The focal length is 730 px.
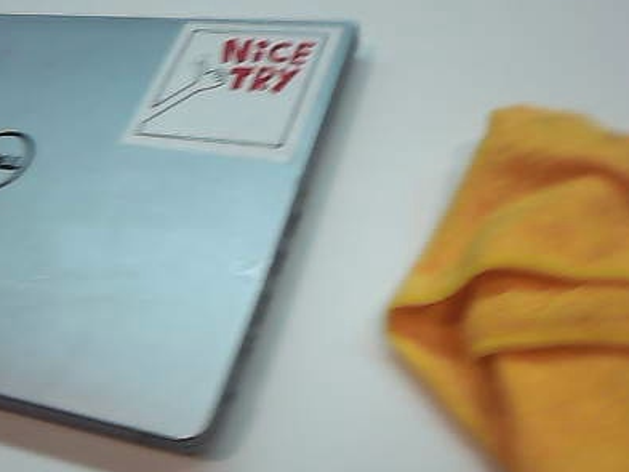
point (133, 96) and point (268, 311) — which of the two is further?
point (133, 96)

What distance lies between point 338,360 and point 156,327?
0.075 meters

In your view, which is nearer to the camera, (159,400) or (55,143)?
(159,400)

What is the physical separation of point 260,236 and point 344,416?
82mm

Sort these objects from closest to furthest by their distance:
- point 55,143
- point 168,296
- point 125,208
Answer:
point 168,296 → point 125,208 → point 55,143

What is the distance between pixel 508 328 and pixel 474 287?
20mm

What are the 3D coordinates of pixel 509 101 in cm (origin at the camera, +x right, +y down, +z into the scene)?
(9.2, -6.4, 35.5)

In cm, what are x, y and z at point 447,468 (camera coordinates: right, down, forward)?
(4.7, 8.2, 26.3)

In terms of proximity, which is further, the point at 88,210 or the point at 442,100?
the point at 442,100

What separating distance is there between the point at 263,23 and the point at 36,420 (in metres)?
0.231

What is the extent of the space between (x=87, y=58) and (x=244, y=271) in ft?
0.591

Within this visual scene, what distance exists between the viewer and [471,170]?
30.8 cm

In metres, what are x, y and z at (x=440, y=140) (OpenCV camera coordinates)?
(0.059, -0.045, 0.348)

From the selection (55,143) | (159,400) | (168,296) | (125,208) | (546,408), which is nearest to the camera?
(546,408)

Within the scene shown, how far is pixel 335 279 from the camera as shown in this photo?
314 millimetres

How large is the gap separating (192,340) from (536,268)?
130mm

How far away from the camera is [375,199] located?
1.099 ft

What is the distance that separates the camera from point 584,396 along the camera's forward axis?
9.62 inches

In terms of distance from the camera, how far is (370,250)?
1.048 feet

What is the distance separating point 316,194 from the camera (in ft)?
1.123

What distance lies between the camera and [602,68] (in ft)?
1.171

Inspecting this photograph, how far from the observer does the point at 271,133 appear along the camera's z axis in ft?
1.122

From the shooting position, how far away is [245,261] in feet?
0.989
